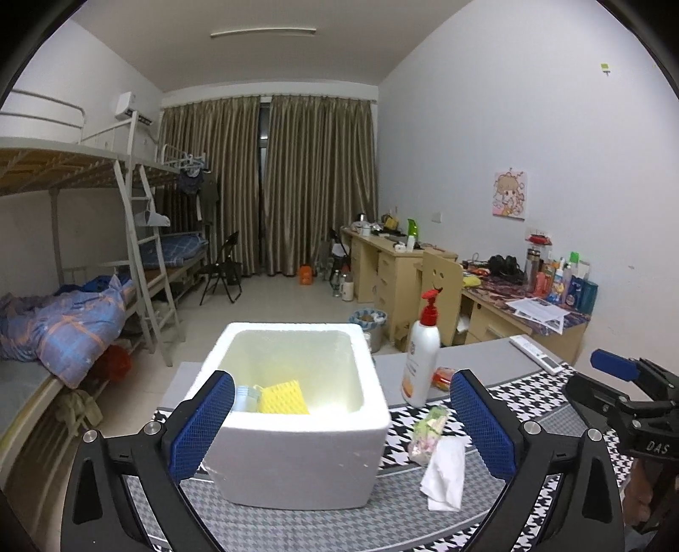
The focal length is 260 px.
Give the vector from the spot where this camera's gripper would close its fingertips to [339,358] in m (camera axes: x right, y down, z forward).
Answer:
(-0.003, 0.046, 0.202)

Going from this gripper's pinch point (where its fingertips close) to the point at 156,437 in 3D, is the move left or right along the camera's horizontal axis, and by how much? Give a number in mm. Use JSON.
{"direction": "left", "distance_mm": 57}

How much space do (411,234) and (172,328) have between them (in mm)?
2580

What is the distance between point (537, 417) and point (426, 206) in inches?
94.19

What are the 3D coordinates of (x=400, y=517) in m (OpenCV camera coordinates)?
(0.069, 0.258, 0.217)

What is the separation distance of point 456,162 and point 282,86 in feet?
9.638

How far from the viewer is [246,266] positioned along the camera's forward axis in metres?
3.664

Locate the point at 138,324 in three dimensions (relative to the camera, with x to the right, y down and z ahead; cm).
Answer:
(-174.2, 24.4, 172.9)

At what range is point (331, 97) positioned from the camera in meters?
3.112

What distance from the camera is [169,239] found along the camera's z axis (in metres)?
2.872

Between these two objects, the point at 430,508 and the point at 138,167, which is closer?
the point at 430,508

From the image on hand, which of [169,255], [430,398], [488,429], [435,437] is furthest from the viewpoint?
[169,255]

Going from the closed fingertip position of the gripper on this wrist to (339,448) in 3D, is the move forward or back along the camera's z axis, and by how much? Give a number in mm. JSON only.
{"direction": "forward", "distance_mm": 51}

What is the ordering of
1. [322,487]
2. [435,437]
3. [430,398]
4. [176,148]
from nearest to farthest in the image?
[322,487] < [435,437] < [430,398] < [176,148]

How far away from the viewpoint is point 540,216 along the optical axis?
1124mm

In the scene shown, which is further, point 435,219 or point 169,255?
point 169,255

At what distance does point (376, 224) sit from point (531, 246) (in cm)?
213.2

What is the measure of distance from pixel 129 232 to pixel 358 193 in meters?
3.158

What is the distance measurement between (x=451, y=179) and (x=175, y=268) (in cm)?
290.6

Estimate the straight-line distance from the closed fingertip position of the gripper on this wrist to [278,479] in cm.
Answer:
16.2

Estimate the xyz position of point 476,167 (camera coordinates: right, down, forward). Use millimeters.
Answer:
(1011, -962, 1599)

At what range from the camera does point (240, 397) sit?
0.267 m

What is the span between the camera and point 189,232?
3143mm

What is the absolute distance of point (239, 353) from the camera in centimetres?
30.0

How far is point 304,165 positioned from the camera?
3.393 m

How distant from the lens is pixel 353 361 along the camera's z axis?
0.278 meters

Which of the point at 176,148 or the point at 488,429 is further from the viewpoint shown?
the point at 176,148
